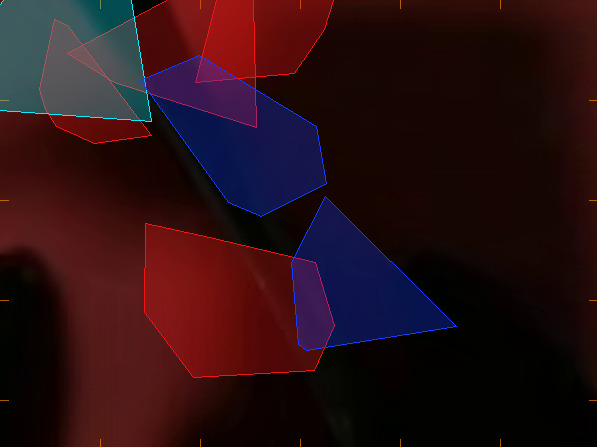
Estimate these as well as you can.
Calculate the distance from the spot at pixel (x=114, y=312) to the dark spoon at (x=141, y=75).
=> 2.9 cm
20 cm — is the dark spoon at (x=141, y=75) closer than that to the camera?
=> yes
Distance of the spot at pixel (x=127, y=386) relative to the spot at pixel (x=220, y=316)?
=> 1.3 cm
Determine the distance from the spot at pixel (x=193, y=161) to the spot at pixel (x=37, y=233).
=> 2.1 cm
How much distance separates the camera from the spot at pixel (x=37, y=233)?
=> 10.8 cm
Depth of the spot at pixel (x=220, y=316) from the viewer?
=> 10.7 cm
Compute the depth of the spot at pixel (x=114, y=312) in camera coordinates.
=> 10.6 cm
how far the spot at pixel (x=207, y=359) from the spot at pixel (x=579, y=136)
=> 5.3 cm
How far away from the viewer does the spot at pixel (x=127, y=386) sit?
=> 10.4 cm
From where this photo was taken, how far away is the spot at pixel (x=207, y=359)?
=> 10.5 cm
